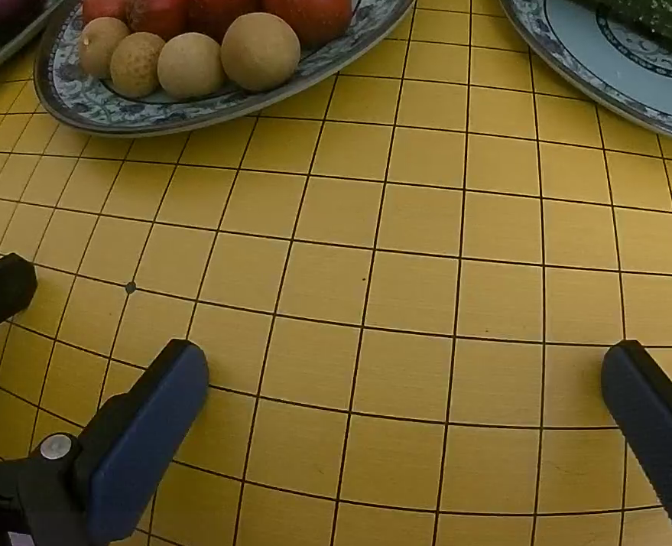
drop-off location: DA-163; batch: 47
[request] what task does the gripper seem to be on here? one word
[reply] Sorting
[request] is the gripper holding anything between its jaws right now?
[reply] No, the jaws are empty
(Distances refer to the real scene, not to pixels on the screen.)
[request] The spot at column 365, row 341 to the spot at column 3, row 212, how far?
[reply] 15.1 centimetres.
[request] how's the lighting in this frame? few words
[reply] Somewhat dim, darker toward the edges
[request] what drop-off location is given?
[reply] DA-163
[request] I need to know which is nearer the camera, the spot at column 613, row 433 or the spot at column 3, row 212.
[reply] The spot at column 613, row 433.
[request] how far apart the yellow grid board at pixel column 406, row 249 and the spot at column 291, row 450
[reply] 6.1 centimetres.
